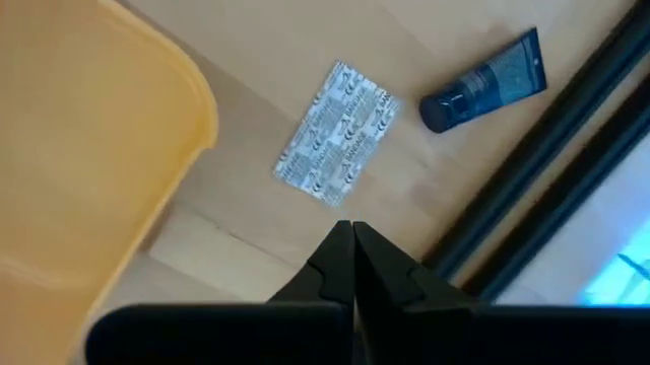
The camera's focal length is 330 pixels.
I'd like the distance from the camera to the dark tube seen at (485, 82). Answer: 0.219 m
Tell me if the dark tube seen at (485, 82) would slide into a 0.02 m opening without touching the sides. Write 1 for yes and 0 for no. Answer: 0
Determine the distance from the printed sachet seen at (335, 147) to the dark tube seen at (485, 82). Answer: 0.110 m
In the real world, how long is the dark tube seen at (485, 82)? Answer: 0.096 m
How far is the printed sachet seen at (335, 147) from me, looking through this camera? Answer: 0.236 m
